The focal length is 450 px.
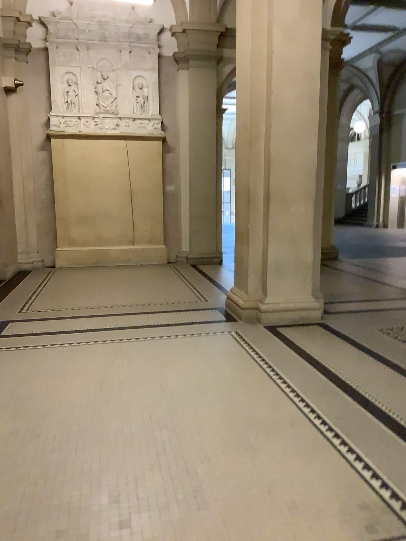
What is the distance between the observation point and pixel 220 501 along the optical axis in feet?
6.88

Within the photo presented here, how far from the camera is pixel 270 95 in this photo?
470cm

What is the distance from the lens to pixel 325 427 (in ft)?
9.00

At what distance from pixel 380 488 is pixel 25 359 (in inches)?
118

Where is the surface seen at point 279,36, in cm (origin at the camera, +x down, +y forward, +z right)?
(-240, 463, 77)

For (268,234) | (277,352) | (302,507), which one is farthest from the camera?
(268,234)

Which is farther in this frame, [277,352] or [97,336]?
[97,336]

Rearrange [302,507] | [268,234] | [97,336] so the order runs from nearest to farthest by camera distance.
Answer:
[302,507] < [97,336] < [268,234]

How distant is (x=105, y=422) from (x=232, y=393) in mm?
925

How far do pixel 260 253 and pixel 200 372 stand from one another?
1.73 meters

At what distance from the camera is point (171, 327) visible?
15.9 ft

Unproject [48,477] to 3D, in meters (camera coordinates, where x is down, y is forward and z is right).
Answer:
(1.05, 2.27, -0.78)

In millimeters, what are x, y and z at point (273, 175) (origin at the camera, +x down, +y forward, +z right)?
(-1005, 4832, 740)

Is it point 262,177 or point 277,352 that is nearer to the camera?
point 277,352

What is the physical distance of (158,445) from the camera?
256 cm

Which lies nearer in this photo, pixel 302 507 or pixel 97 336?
pixel 302 507

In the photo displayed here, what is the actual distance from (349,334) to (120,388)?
2.47m

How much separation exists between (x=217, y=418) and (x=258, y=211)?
8.16ft

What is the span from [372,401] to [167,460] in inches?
59.3

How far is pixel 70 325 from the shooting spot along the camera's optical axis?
4785 millimetres

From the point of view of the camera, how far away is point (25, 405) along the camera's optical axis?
3.05m

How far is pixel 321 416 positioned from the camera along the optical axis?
9.44ft

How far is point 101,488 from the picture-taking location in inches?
86.3
